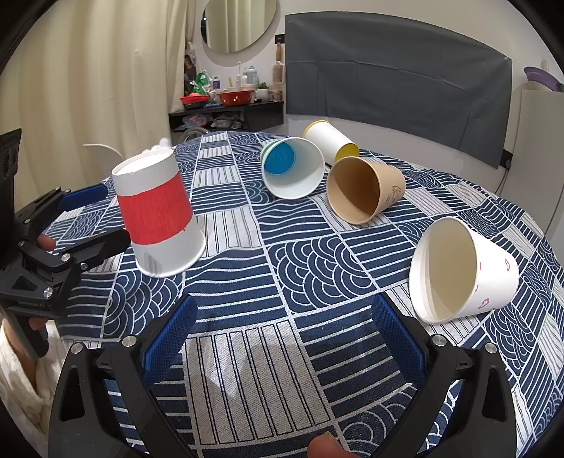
Q: Give the pixel coordinates of the brown cup.
A: column 363, row 190
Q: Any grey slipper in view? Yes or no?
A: No.
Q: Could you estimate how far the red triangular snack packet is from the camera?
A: I'd need a view that shows the red triangular snack packet, and this one doesn't.
